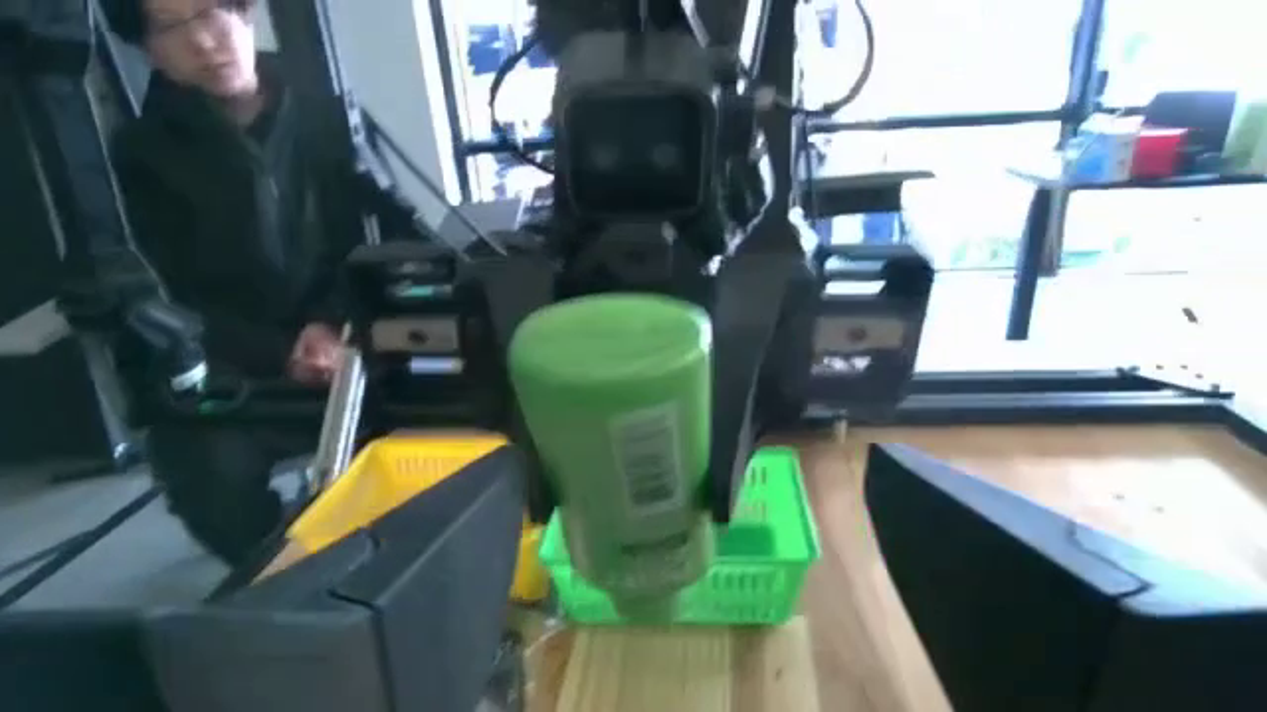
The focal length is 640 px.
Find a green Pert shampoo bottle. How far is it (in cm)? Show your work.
Location: (614, 349)
Edge pixels: (539, 456), (707, 456)
Apparent size = 707 - 539 = 168 px
Physical size ≈ 3.3 cm
Depth = focal length * physical size / apparent size = 640 * 3.3 / 168 = 12.6 cm
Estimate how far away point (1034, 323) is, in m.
2.543
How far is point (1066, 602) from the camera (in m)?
0.063
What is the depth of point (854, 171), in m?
0.967
